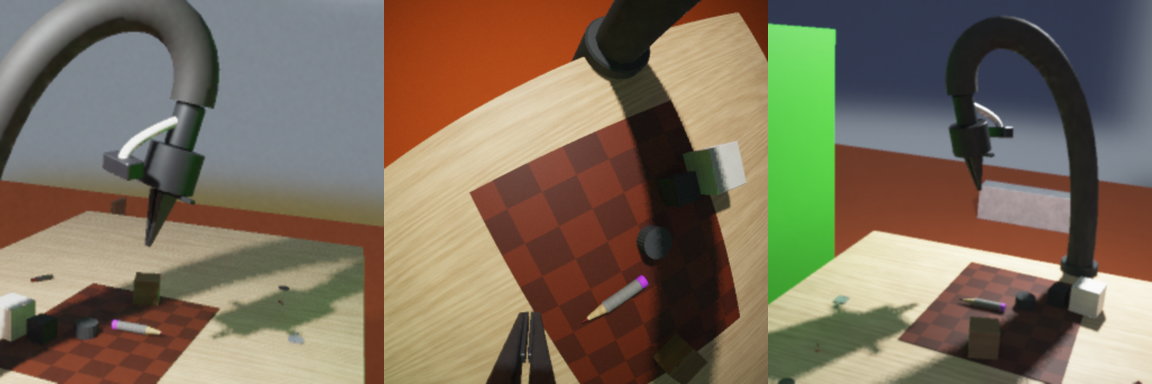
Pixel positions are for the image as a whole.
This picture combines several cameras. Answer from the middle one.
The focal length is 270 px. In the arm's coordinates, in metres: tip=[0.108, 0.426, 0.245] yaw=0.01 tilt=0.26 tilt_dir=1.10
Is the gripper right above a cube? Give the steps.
Cube: at (679, 360)
Going straight down, the gripper lands at: (521, 238)
Gap right in the image ~ 0.202 m
Gap up in the image ~ -0.175 m
Image right, in the arm's axes = (cos(yaw), sin(yaw)) = (cos(0.01), sin(0.01)) = (1.000, 0.010)
Image up, in the arm's axes = (-sin(yaw), cos(yaw)) = (-0.010, 1.000)
Move = gap right * image right + gap up * image up = 0.202 * (1.000, 0.010) + (-0.175) * (-0.010, 1.000) = (0.204, -0.173) m
Target = tip + move = (0.108, 0.426) + (0.204, -0.173) = (0.312, 0.253) m
Distance to move = sqrt(0.204**2 + (-0.173)**2) = 0.267 m
Lined up (within 0.02 m)? 0.267 >= 0.02, so no
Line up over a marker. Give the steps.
Marker: at (619, 297)
Going straight down, the gripper lands at: (521, 238)
Gap right in the image ~ 0.116 m
Gap up in the image ~ -0.078 m
Image right, in the arm's axes = (cos(yaw), sin(yaw)) = (cos(0.01), sin(0.01)) = (1.000, 0.010)
Image up, in the arm's axes = (-sin(yaw), cos(yaw)) = (-0.010, 1.000)
Move = gap right * image right + gap up * image up = 0.116 * (1.000, 0.010) + (-0.078) * (-0.010, 1.000) = (0.117, -0.077) m
Target = tip + move = (0.108, 0.426) + (0.117, -0.077) = (0.225, 0.349) m
Distance to move = sqrt(0.117**2 + (-0.077)**2) = 0.140 m
Lined up before moving (within 0.02 m)? 0.140 >= 0.02, so no
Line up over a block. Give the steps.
Block: at (716, 167)
Going straight down, the gripper lands at: (521, 238)
Gap right in the image ~ 0.227 m
Gap up in the image ~ 0.081 m
Image right, in the arm's axes = (cos(yaw), sin(yaw)) = (cos(0.01), sin(0.01)) = (1.000, 0.010)
Image up, in the arm's axes = (-sin(yaw), cos(yaw)) = (-0.010, 1.000)
Move = gap right * image right + gap up * image up = 0.227 * (1.000, 0.010) + 0.081 * (-0.010, 1.000) = (0.226, 0.083) m
Target = tip + move = (0.108, 0.426) + (0.226, 0.083) = (0.334, 0.509) m
Distance to move = sqrt(0.226**2 + 0.083**2) = 0.241 m
Lined up before moving (within 0.02 m)? 0.241 >= 0.02, so no
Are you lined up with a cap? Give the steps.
Cap: at (653, 242)
Going straight down, the gripper lands at: (521, 238)
Gap right in the image ~ 0.156 m
Gap up in the image ~ -0.009 m
Image right, in the arm's axes = (cos(yaw), sin(yaw)) = (cos(0.01), sin(0.01)) = (1.000, 0.010)
Image up, in the arm's axes = (-sin(yaw), cos(yaw)) = (-0.010, 1.000)
Move = gap right * image right + gap up * image up = 0.156 * (1.000, 0.010) + (-0.009) * (-0.010, 1.000) = (0.156, -0.007) m
Target = tip + move = (0.108, 0.426) + (0.156, -0.007) = (0.264, 0.419) m
Distance to move = sqrt(0.156**2 + (-0.007)**2) = 0.156 m
Lined up (within 0.02 m)? 0.156 >= 0.02, so no
